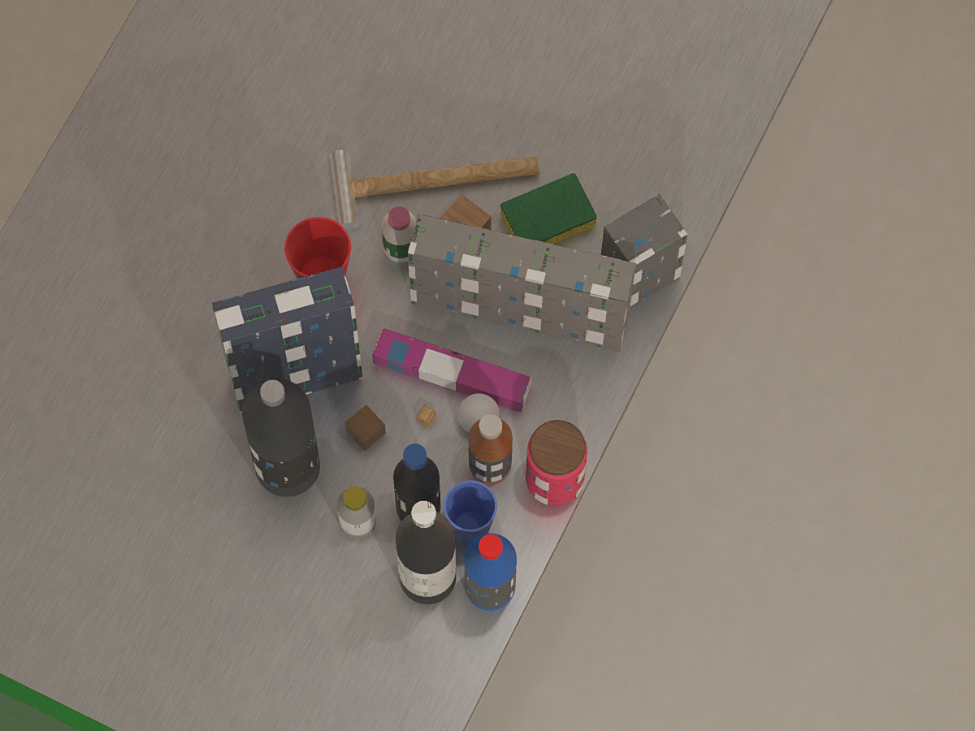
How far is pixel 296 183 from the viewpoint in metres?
4.086

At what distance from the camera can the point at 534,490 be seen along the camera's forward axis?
12.805ft

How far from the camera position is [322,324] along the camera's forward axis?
375.1 cm

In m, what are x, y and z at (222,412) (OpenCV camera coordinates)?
(-0.361, 0.064, 3.973)

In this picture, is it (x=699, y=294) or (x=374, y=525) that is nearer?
(x=374, y=525)

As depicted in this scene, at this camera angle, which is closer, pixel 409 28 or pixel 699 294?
pixel 409 28

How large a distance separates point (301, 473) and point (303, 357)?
0.502 feet

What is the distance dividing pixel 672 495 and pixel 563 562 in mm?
206

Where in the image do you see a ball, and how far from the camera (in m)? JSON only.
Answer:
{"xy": [476, 409], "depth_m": 3.916}

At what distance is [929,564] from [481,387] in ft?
3.276

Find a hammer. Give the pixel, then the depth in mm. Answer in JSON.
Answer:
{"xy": [414, 180], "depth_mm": 4061}

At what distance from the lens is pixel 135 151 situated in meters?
4.101

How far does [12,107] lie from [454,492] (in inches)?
54.79

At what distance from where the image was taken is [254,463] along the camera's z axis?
12.679ft

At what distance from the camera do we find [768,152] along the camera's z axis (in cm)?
483.2

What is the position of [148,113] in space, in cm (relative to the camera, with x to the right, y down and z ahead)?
(-47.9, -35.6, 412.1)

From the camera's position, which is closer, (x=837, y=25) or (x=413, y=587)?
(x=413, y=587)

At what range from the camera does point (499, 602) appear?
12.628 feet

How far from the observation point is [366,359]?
157.45 inches
